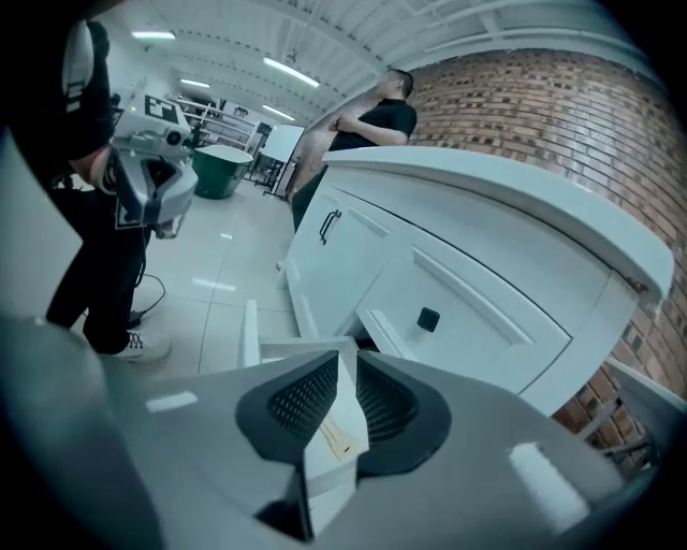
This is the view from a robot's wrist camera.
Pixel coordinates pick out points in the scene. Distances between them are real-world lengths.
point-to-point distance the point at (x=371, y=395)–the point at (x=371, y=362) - 0.022m.
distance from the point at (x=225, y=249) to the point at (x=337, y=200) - 0.932m.
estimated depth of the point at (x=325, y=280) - 0.496m.
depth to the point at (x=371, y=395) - 0.084m.
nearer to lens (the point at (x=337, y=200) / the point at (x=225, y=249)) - The point at (x=337, y=200).
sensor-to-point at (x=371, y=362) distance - 0.088m.
